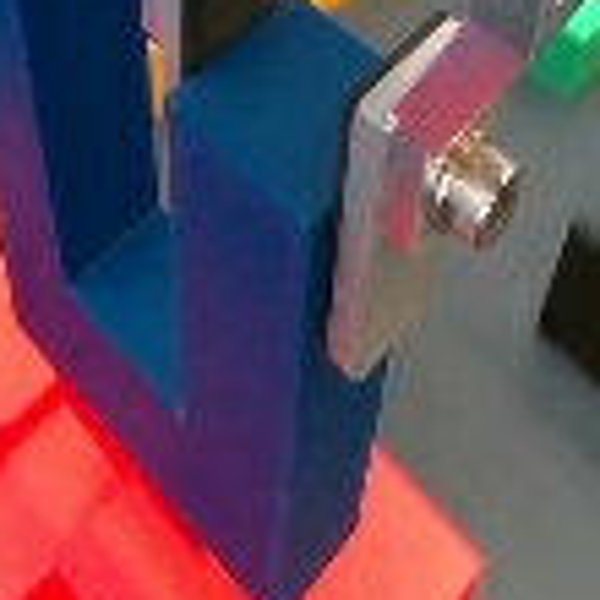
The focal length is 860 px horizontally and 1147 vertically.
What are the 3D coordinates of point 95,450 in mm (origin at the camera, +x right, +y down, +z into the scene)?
(-70, 39, 288)

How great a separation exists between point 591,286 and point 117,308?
215 mm

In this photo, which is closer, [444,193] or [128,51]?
[444,193]

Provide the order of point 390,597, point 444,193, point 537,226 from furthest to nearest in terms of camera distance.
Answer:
point 537,226 → point 390,597 → point 444,193

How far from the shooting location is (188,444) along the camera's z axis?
0.197m

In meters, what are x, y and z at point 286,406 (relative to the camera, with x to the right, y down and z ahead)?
(-0.003, 0.015, 0.157)

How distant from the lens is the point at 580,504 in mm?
341

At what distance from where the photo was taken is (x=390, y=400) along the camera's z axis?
0.361 metres

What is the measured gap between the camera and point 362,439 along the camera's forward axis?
191 mm

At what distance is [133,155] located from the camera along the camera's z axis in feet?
0.702

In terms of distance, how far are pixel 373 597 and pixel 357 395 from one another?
0.097 m

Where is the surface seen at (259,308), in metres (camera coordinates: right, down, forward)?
(-0.007, 0.001, 0.150)

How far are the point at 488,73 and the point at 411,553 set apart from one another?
0.169 m

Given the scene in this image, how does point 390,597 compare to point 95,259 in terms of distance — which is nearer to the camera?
point 95,259

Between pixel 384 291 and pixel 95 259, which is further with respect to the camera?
pixel 95 259

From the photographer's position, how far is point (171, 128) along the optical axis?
5.77 inches

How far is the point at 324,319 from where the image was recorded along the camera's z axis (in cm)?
15.0

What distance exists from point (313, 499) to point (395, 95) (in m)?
0.083

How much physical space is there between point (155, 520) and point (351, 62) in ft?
0.497

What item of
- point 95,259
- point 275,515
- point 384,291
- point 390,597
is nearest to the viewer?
point 384,291

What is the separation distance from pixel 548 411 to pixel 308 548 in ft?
0.638

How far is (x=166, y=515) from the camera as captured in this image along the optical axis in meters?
0.267

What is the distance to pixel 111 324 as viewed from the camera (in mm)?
208
